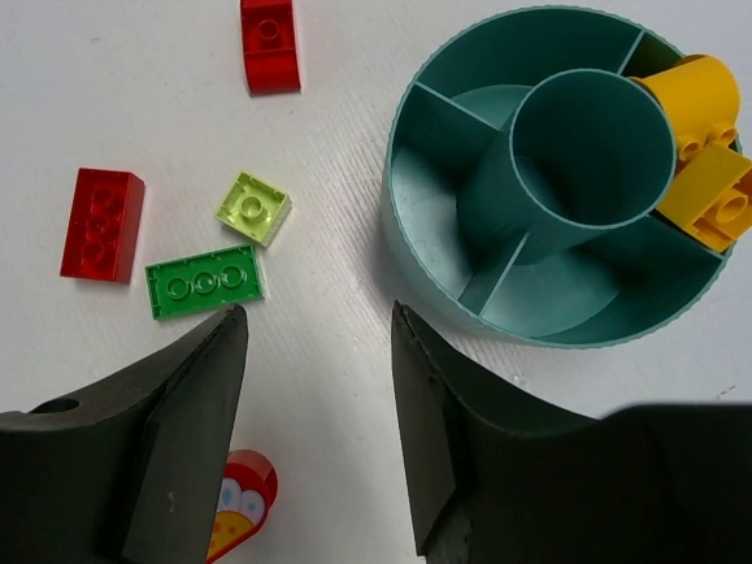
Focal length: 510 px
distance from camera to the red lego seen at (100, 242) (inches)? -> 11.3in from the camera.
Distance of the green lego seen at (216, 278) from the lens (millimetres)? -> It's roughly 296mm from the lens.
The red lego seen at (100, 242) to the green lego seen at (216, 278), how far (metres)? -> About 0.067m.
